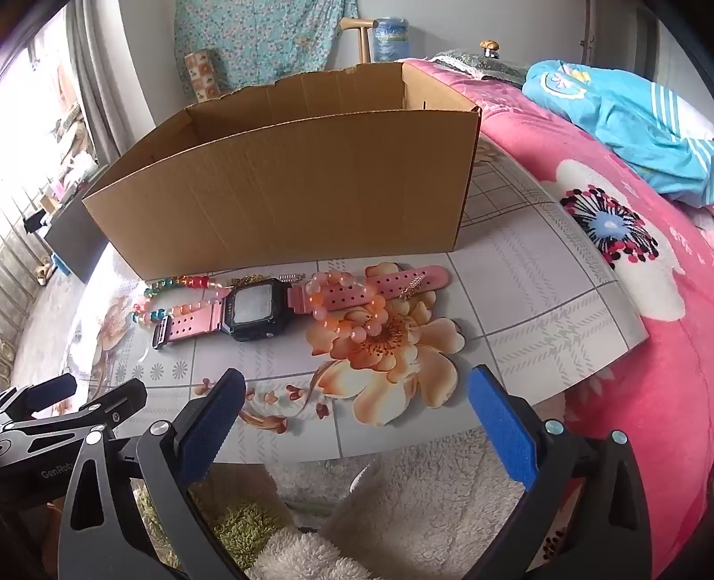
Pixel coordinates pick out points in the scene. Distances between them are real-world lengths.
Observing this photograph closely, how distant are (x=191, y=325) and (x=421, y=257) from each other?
0.620 ft

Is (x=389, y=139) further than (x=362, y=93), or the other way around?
(x=362, y=93)

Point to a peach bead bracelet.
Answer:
(353,308)

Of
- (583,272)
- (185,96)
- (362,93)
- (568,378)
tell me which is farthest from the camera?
(185,96)

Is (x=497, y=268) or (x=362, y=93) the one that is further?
(x=362, y=93)

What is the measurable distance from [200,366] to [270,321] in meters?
0.070

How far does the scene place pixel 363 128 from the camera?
0.139 meters

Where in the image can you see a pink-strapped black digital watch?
[255, 308]

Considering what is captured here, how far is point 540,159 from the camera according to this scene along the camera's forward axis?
10.29 inches

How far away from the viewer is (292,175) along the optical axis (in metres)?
0.161

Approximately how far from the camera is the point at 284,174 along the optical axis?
160 mm

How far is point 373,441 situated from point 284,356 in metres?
0.079

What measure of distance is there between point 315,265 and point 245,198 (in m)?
0.076

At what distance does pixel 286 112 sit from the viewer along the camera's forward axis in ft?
1.005

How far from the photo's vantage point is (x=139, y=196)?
0.153 meters

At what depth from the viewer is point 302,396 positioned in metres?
0.158

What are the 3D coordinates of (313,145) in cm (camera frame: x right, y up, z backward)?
(-2.5, 8.9, -14.5)

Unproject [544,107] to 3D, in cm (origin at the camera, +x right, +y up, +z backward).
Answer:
(44.2, 44.0, -41.4)

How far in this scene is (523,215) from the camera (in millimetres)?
209
